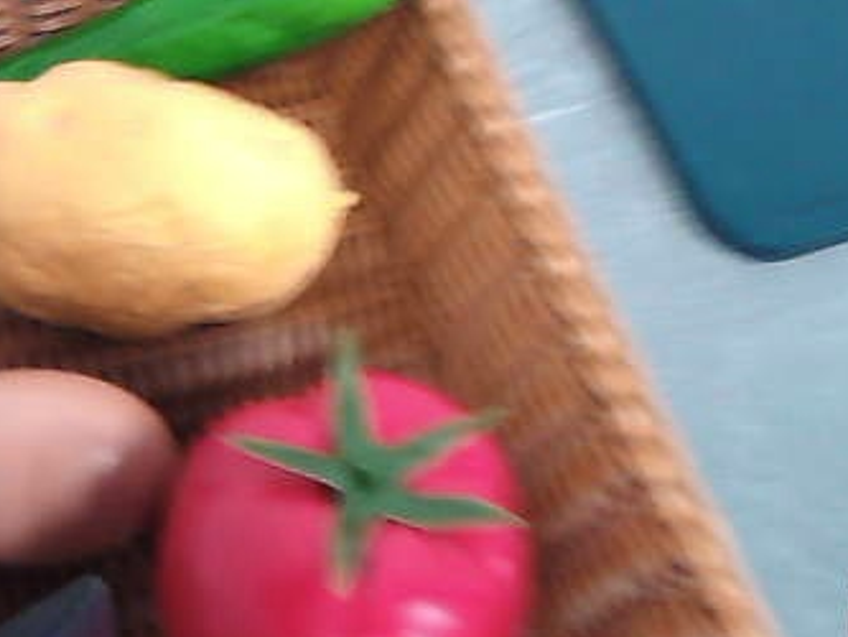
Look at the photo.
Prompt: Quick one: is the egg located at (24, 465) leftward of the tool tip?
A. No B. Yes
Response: B. Yes

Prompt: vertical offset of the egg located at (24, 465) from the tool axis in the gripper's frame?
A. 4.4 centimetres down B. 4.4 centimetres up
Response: A. 4.4 centimetres down

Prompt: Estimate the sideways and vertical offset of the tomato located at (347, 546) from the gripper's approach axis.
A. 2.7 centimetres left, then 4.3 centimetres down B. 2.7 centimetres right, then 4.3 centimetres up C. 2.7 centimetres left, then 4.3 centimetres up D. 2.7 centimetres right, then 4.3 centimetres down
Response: A. 2.7 centimetres left, then 4.3 centimetres down

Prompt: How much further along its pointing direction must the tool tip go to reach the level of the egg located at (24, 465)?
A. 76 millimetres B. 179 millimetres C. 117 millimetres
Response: C. 117 millimetres

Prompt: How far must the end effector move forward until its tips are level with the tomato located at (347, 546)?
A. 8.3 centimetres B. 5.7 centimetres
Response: A. 8.3 centimetres

